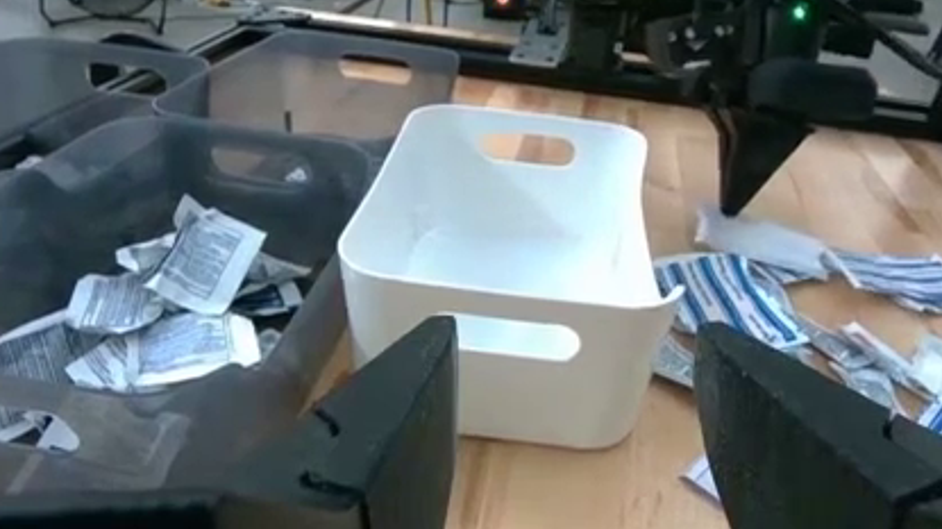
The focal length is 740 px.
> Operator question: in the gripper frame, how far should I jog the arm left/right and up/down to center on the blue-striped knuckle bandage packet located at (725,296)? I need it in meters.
0.106 m right, 0.124 m down.
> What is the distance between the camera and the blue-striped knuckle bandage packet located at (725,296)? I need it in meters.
0.412 m.
